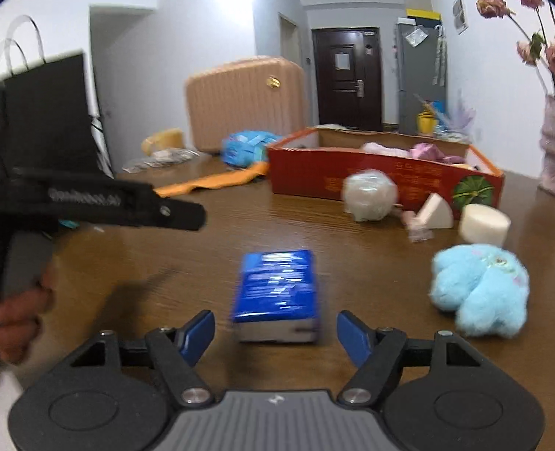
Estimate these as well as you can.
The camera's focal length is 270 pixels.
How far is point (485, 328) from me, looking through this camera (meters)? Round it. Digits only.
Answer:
0.14
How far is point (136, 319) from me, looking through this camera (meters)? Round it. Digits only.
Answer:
0.19
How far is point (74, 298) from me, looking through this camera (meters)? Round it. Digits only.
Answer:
0.22
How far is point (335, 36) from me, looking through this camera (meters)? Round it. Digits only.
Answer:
3.81
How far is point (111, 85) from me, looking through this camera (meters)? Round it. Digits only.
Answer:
3.22
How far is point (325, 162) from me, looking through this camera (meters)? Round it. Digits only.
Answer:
0.35
